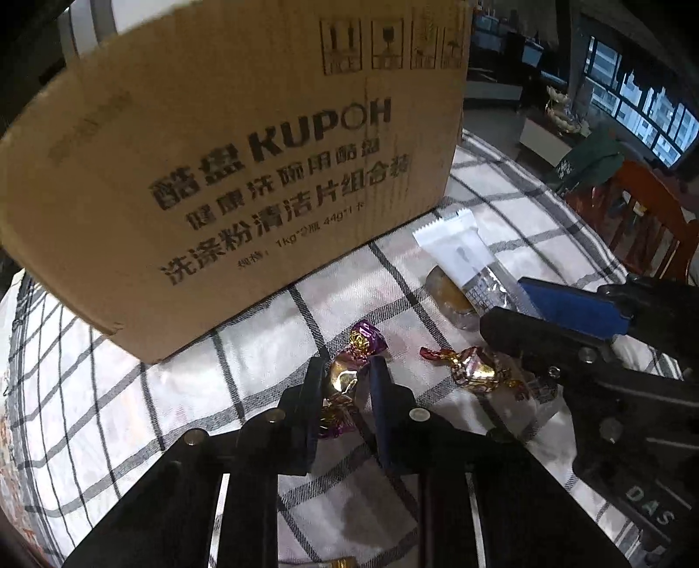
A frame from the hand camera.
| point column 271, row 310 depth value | 6.1 inches. |
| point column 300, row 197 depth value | 4.5 inches. |
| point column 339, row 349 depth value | 5.6 inches. |
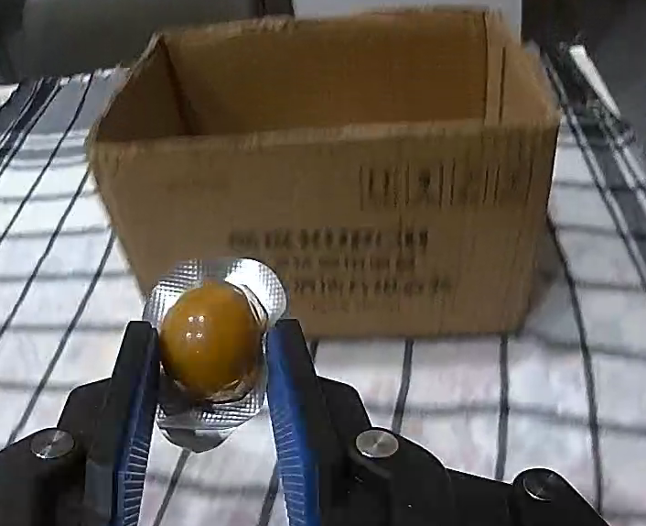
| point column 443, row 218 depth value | 10.8 inches. |
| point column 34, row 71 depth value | 27.9 inches. |
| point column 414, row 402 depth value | 12.8 inches. |
